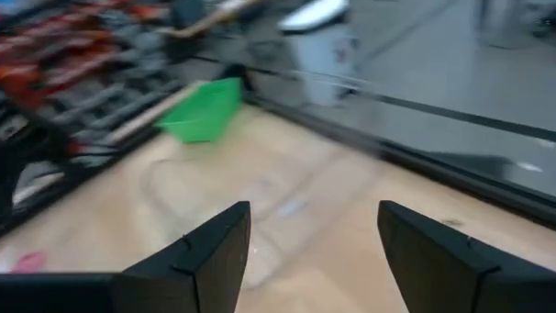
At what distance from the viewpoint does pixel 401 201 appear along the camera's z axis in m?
0.32

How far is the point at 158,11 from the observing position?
6.926 ft

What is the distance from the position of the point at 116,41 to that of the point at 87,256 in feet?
6.17

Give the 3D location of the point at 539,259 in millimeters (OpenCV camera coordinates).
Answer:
(209, 82, 230)

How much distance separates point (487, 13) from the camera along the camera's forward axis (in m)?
2.20

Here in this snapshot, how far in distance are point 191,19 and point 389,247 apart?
2.28 metres

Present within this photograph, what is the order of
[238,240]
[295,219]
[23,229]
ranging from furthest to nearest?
[23,229] → [295,219] → [238,240]

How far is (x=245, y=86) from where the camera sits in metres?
0.73

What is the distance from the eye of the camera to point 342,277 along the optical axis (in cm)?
28.0

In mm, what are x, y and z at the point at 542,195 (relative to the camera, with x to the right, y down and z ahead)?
(231, 34, 252)

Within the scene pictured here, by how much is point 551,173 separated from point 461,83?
0.84m

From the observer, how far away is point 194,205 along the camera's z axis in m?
0.45

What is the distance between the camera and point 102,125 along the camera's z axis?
202.5 cm

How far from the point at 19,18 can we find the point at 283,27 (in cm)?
149.8

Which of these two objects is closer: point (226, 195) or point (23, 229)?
point (226, 195)

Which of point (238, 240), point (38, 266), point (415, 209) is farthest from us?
point (38, 266)

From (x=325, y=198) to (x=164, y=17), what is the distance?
2.22 metres

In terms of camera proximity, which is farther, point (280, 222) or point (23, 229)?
point (23, 229)

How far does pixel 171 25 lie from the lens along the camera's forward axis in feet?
7.04

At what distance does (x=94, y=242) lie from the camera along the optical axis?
462 mm

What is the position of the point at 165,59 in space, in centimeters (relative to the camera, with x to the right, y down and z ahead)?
(-79.6, -68.9, 213.3)

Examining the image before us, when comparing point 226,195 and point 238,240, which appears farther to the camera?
point 226,195

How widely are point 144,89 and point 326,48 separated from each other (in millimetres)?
1289
